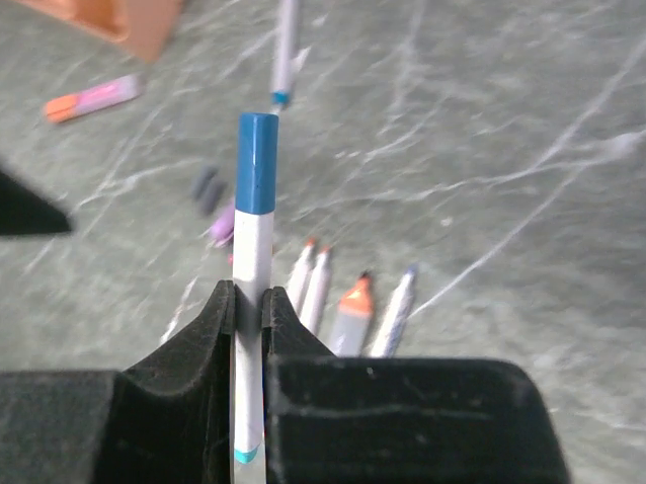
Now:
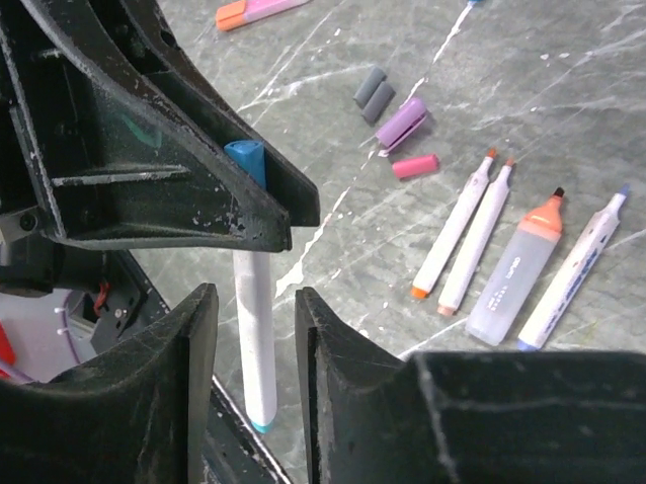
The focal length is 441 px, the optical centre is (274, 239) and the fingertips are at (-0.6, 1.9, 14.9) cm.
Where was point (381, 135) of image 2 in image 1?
[216, 226]
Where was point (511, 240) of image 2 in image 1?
[336, 318]
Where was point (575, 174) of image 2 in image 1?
[375, 257]
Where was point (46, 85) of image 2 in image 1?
out of view
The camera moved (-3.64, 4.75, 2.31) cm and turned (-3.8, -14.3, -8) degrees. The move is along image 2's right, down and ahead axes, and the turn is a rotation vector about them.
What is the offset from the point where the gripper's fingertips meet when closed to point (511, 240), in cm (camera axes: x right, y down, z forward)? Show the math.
Same point in image 1: (336, 318)
Lens distortion: small
With the camera's turn undone = (336, 318) rotated by (3.8, 14.3, 8) degrees = (443, 309)
Shift in y = 309 − 240 = 69 px
Pixels from centre = 309 − 239 = 70 px
Depth = (focal length × move down − pixels from centre × move ahead) / shift = (441 × 4.75 − 70 × 2.31) / 69 = (2094.75 − 161.7) / 69 = 1933.05 / 69 = 28.0 cm
Right of the camera ≈ 15.2 cm
Down from the camera ≈ 0.0 cm
Offset = (right, down, depth) − fingertips = (15.2, 0.0, 28.0) − (-0.6, 1.9, 14.9) = (15.8, -1.9, 13.1) cm
Between the fingers? no
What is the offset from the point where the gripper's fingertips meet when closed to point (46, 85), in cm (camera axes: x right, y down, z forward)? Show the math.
Same point in image 1: out of view, so can't triangulate
Depth by eye ≈ 13.7 cm
Right of the camera = (x − centre x) × depth / focal length = (46 − 274) × 13.7 / 441 = -7.1 cm
Down from the camera = (y − centre y) × depth / focal length = (85 − 239) × 13.7 / 441 = -4.8 cm
Offset = (right, down, depth) − fingertips = (-7.1, -4.8, 13.7) − (-0.6, 1.9, 14.9) = (-6.5, -6.7, -1.2) cm
Between the fingers? no
